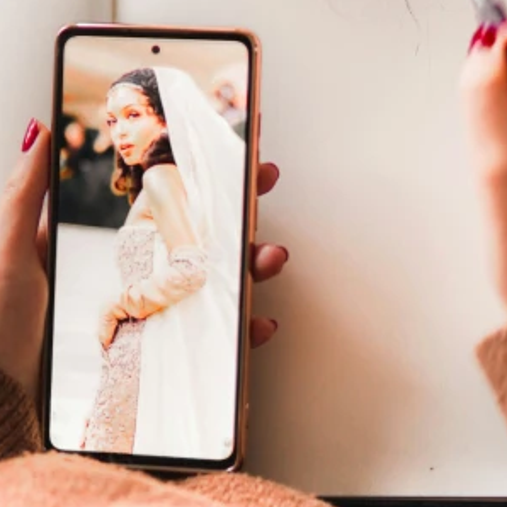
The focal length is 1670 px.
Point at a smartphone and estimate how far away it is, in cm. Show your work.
Location: (152, 245)
Edge pixels: (145, 467), (155, 28)
Apparent size = √((155 − 145)² + (467 − 28)²) = 439 px
Real size ≈ 15.7 cm
Distance = focal length × real size ÷ apparent size = 1670 × 15.7 ÷ 439 = 59.7 cm
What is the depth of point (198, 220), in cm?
59.7
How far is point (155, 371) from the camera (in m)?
0.594
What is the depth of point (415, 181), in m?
0.599
